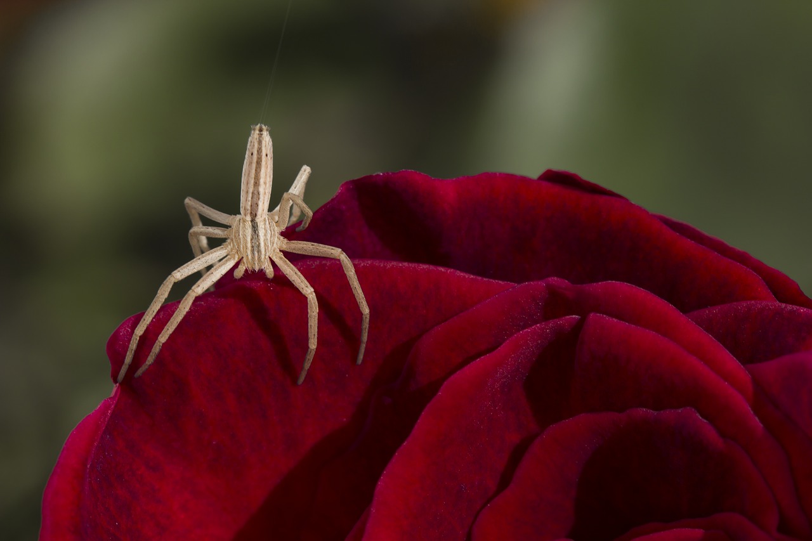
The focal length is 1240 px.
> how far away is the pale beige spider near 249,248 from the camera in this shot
6.8 cm
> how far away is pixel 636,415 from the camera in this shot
4.8 cm
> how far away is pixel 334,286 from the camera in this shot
5.3 cm
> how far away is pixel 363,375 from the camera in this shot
5.3 cm
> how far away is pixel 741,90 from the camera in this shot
8.6 cm
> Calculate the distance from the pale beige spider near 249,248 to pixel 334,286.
1.7 cm
